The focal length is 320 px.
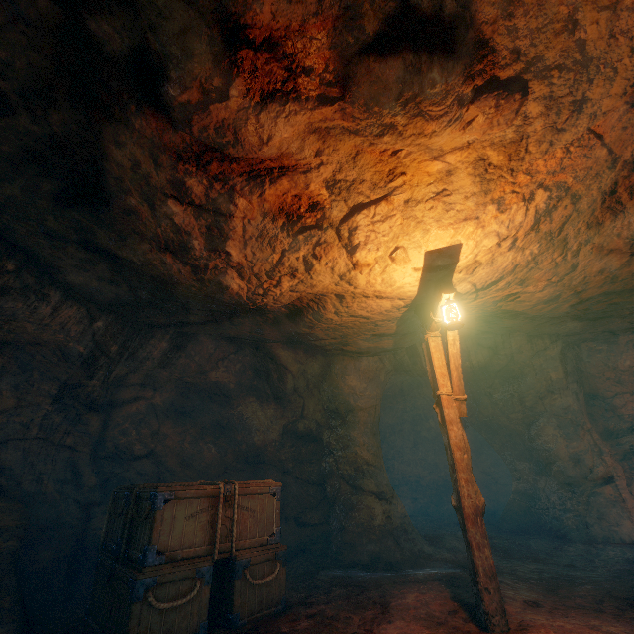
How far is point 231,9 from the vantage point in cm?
231

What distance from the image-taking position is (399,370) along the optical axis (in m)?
9.86

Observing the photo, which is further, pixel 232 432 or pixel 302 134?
pixel 232 432

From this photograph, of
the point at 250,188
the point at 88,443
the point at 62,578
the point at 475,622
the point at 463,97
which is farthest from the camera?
the point at 88,443

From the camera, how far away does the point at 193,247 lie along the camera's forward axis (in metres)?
4.46

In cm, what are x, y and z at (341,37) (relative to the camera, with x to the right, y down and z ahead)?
(19, -219, 248)

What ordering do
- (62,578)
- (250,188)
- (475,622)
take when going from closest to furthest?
(250,188) < (475,622) < (62,578)

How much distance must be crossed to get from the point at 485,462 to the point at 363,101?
18.4 metres

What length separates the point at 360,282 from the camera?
16.8ft

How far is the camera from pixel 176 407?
8.67 m

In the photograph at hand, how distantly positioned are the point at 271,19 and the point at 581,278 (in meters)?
6.24

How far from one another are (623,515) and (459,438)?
6.95 m

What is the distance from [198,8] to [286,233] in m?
2.37

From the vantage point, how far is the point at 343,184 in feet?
12.8

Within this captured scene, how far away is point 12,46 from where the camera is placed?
9.16 feet

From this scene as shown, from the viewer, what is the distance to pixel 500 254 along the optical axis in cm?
509

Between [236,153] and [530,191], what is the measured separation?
391cm

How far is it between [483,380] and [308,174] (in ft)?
32.0

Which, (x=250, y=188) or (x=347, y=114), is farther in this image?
(x=250, y=188)

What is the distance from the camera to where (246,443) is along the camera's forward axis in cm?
866

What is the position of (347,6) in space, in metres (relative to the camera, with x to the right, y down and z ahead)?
(0.22, -2.28, 2.33)

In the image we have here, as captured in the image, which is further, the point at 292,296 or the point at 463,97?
the point at 292,296

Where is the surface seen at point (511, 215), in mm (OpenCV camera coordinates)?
(2797, -1459, 4555)
